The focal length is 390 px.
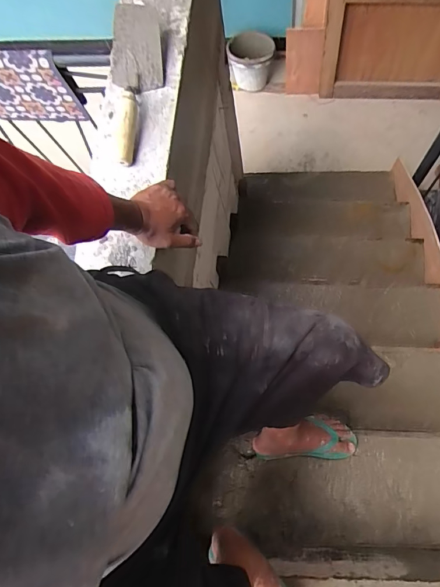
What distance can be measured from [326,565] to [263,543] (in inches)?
6.36

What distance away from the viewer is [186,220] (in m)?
0.717

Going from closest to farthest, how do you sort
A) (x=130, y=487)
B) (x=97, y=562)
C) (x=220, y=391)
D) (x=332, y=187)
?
1. (x=97, y=562)
2. (x=130, y=487)
3. (x=220, y=391)
4. (x=332, y=187)

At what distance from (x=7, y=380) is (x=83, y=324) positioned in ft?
0.222

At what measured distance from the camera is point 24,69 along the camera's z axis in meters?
1.473

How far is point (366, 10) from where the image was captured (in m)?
2.001

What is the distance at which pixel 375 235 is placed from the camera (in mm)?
1695

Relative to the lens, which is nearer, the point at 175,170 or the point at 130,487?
the point at 130,487

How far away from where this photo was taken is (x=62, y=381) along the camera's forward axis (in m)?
0.276

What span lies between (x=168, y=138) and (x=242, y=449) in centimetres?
74.6

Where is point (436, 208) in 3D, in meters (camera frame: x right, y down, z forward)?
(1.017, -0.385, 1.684)

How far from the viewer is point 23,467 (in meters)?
0.251

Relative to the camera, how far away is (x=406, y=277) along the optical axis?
4.704 feet

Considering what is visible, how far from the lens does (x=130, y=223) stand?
26.73 inches

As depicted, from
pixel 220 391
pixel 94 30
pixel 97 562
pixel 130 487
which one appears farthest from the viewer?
pixel 94 30

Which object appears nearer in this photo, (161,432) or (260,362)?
(161,432)

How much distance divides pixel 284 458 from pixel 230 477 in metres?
0.148

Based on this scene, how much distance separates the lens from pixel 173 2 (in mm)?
842

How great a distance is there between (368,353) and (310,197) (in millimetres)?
1546

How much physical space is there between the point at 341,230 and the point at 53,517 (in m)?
1.672

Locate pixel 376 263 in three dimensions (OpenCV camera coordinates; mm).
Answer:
(669, -117, 1541)

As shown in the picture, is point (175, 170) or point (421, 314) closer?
point (175, 170)

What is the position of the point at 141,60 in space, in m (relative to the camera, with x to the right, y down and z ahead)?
(-0.132, -0.422, 0.780)
